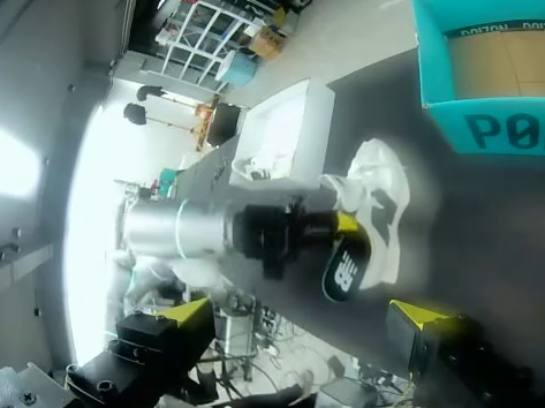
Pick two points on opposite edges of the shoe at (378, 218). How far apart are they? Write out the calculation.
Physical size ≈ 23.5 cm
Edges: (355, 156), (398, 273)
Size in pixels = √((398 − 355)² + (273 − 156)²) = 125 px
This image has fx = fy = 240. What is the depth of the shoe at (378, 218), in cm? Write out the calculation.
Distance = focal length × physical size / size in pixels = 240 × 23.5 / 125 = 45.1 cm
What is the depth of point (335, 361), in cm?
136.4
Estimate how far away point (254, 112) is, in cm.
81.4
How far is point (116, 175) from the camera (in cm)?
341.2
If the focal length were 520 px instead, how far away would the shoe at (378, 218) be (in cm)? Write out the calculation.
Distance = focal length × physical size / size in pixels = 520 × 23.5 / 125 = 97.8 cm
